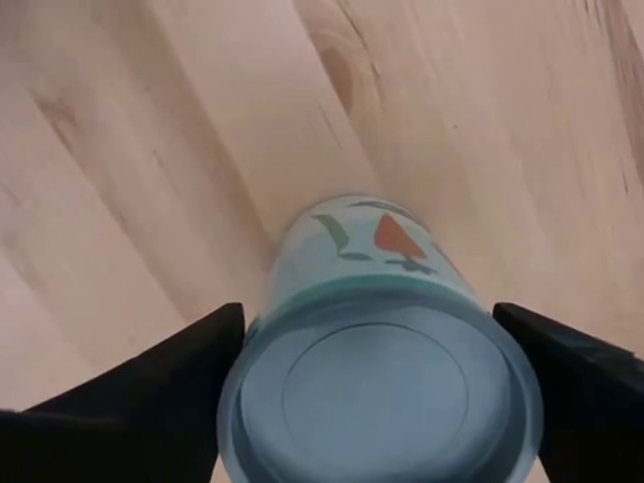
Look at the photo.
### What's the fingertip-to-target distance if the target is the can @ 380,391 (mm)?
24 millimeters

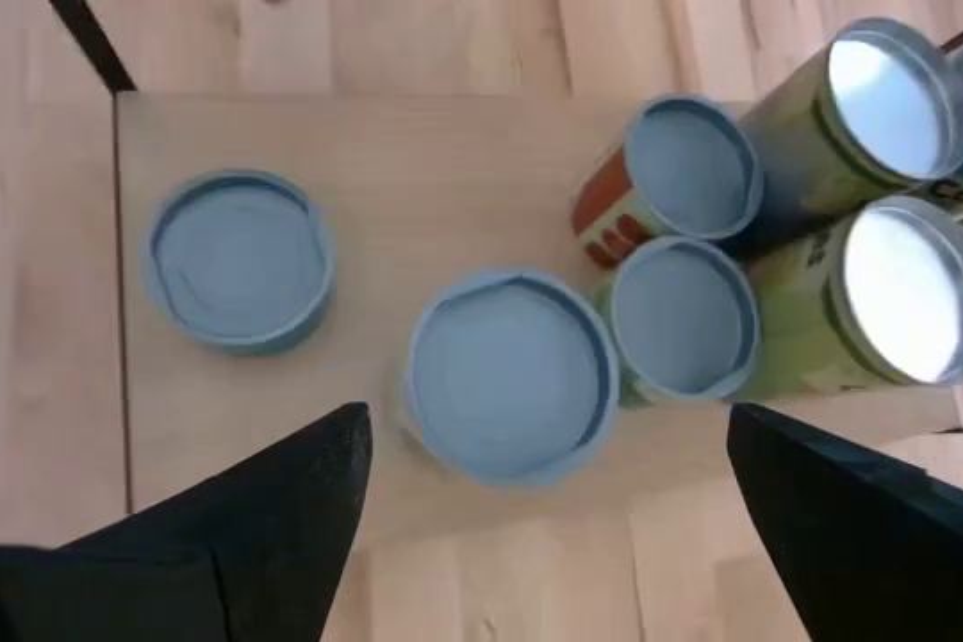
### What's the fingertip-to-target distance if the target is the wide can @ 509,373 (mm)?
61 millimeters

